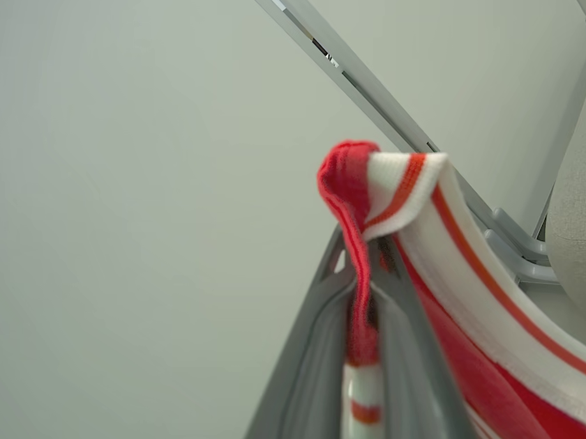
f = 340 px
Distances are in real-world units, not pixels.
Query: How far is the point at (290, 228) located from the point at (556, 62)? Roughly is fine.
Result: Approx. 102 centimetres.
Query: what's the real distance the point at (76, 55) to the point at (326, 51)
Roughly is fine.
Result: Approx. 41 centimetres.
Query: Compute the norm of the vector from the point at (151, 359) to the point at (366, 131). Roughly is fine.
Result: Approx. 56 centimetres.
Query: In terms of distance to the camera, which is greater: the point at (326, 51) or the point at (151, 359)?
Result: The point at (326, 51).
